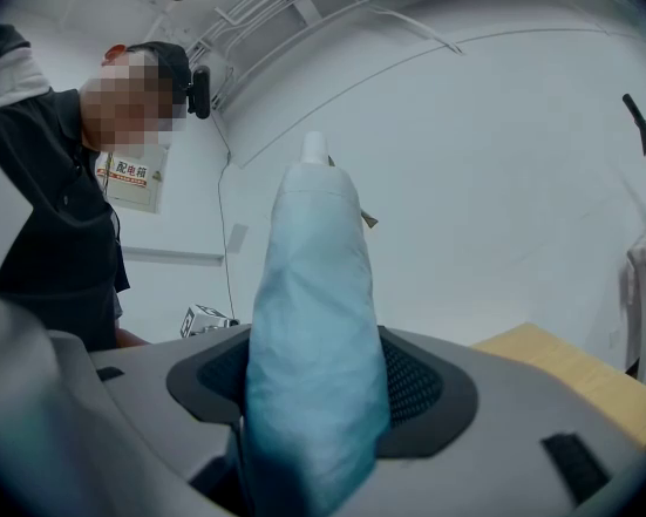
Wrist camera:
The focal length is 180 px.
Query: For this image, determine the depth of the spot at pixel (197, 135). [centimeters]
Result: 96.1 centimeters
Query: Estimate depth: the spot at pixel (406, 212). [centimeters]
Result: 65.2 centimeters
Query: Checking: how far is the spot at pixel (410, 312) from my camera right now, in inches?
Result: 25.1 inches
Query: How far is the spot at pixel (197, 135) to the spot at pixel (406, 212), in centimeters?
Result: 148.3 centimeters
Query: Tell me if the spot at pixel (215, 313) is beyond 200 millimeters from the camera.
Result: yes
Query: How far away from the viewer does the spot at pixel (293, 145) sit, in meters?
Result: 0.920 meters
